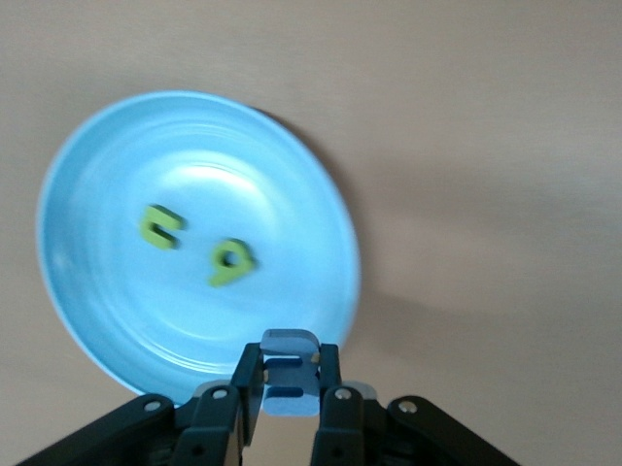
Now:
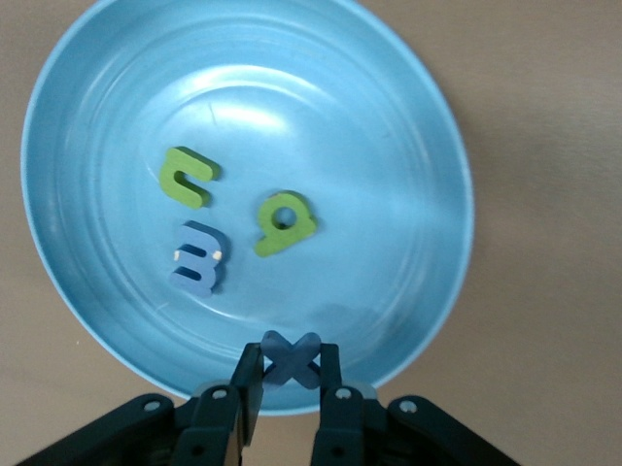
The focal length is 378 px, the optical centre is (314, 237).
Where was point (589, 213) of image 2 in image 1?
[451, 260]
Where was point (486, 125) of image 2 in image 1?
[373, 196]
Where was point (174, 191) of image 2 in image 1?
[150, 237]
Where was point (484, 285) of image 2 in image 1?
[381, 314]
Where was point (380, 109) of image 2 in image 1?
[295, 184]
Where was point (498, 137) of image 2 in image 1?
[381, 204]
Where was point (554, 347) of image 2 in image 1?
[438, 364]
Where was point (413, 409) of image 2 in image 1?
on the gripper
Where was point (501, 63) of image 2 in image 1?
[380, 155]
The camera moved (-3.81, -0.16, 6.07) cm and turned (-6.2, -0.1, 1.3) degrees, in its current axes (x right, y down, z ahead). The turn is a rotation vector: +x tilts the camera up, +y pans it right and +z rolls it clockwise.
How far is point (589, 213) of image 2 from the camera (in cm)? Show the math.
In image 1: (451, 260)
Lens distortion: small
Corrected for the turn = (451, 260) rotated by (6.2, 0.1, -1.3) degrees = (452, 216)
Disparity in x = 452 - 589 = -137 px
Pixels from centre = 452 - 314 = 138 px
Depth = (focal length × move right - pixels from centre × move ahead) / disparity = (378 × (-3.81) - 138 × 6.07) / (-137) = (-1440.18 - 837.66) / (-137) = -2277.84 / (-137) = 16.6 cm
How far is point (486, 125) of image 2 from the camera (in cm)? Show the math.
In image 1: (373, 196)
Lens distortion: small
Corrected for the turn = (373, 196) rotated by (6.2, 0.1, -1.3) degrees = (373, 153)
Disparity in x = 373 - 486 = -113 px
Pixels from centre = 373 - 314 = 59 px
Depth = (focal length × move right - pixels from centre × move ahead) / disparity = (378 × (-3.81) - 59 × 6.07) / (-113) = (-1440.18 - 358.13) / (-113) = -1798.31 / (-113) = 15.9 cm
